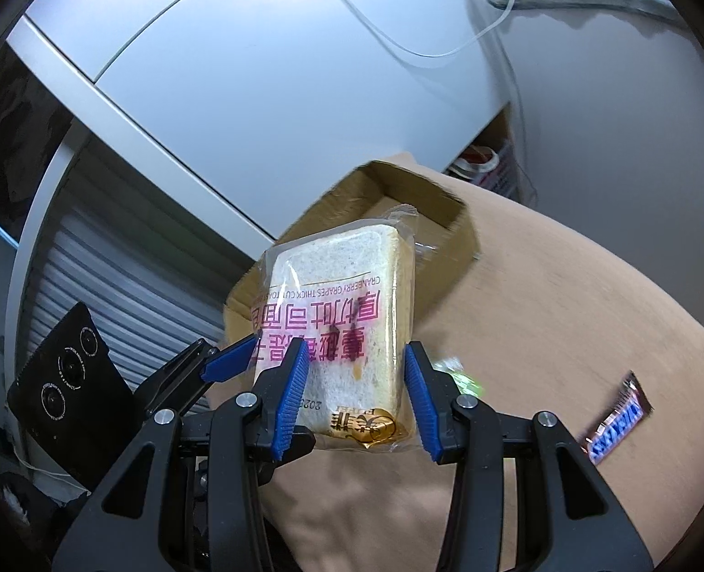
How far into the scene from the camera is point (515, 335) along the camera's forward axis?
0.645ft

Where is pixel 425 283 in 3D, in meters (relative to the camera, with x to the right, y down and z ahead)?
(0.059, -0.002, 0.219)

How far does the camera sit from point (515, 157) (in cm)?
65.3

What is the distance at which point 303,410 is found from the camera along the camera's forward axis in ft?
0.385

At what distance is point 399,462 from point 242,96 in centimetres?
42.7

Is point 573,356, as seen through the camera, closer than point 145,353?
Yes

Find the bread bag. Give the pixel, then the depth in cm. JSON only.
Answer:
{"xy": [345, 316], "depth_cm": 12.2}

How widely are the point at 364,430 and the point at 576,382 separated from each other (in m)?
0.172

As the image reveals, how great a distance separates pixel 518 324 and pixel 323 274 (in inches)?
6.61

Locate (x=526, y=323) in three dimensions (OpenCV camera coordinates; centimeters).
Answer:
(14.2, 3.2, 19.6)

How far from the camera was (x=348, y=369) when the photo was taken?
0.376ft

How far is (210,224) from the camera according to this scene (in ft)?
1.092

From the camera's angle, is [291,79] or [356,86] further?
[356,86]

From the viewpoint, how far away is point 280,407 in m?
0.076

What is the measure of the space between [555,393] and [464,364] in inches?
3.24

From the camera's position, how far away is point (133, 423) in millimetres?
123

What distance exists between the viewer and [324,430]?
0.109 metres

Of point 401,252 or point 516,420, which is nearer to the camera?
point 516,420

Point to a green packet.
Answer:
[460,375]
